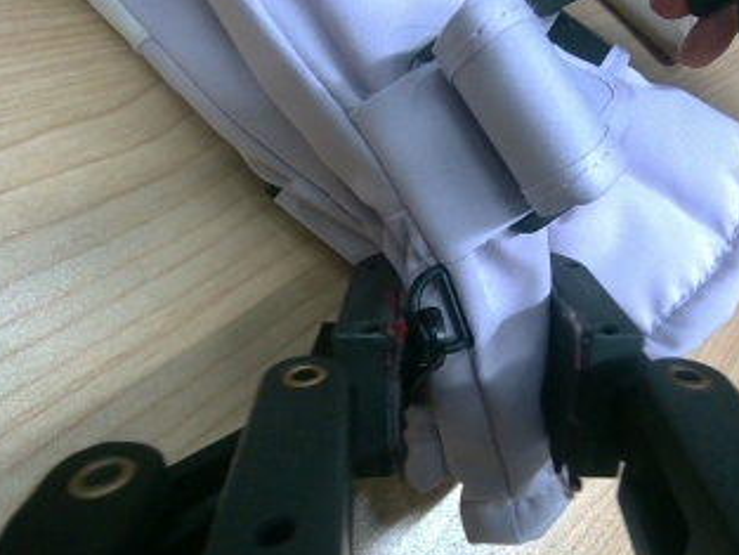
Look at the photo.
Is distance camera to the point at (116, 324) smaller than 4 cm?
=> no
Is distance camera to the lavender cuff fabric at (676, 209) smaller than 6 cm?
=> no
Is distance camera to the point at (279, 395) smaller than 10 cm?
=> yes
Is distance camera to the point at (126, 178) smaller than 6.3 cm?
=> no
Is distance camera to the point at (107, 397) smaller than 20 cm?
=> yes
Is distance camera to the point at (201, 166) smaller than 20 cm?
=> yes
